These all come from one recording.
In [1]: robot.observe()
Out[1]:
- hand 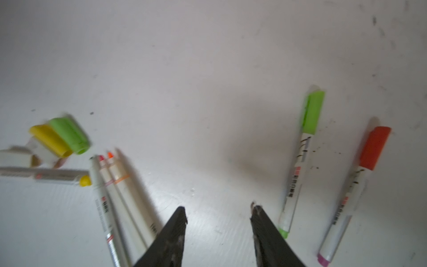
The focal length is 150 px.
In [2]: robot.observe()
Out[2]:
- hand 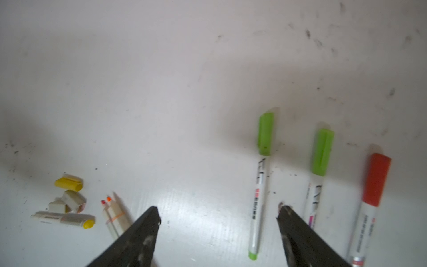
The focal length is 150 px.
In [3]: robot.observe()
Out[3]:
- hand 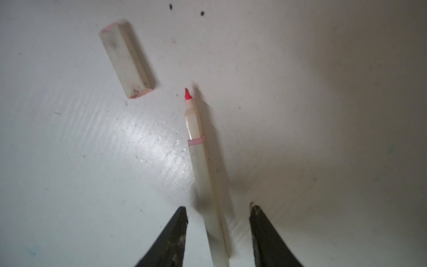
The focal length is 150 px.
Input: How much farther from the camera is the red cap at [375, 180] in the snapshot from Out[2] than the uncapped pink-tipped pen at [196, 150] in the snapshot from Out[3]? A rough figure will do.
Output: 43 mm
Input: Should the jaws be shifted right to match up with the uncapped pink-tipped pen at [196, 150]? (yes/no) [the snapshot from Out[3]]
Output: no
